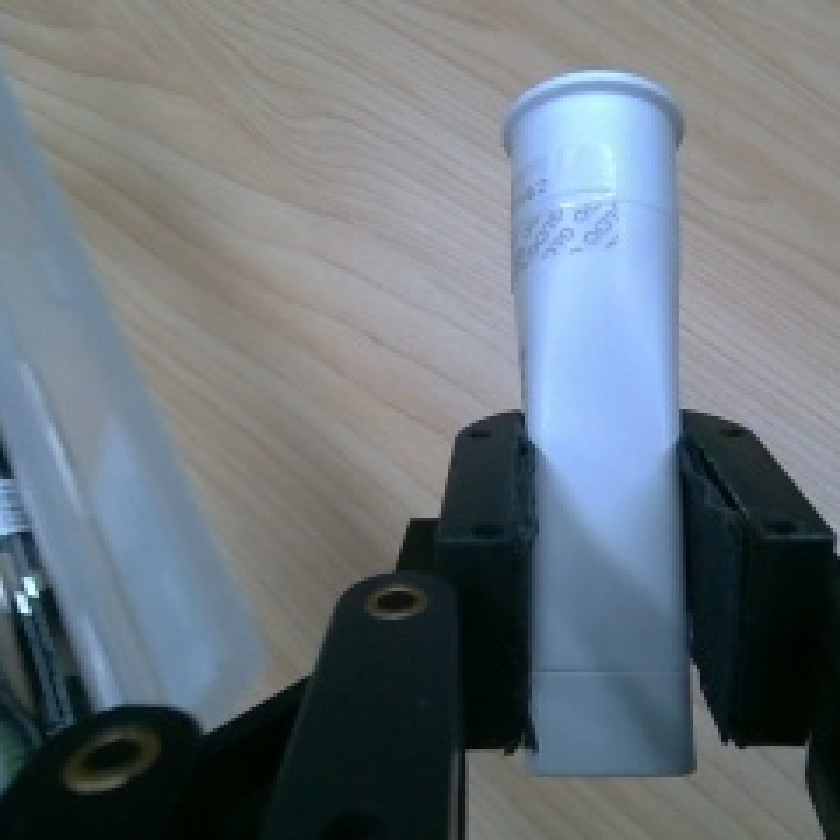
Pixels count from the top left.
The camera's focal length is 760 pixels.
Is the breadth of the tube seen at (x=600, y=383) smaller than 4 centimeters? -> Yep.
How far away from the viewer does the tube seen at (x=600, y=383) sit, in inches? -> Roughly 4 inches.
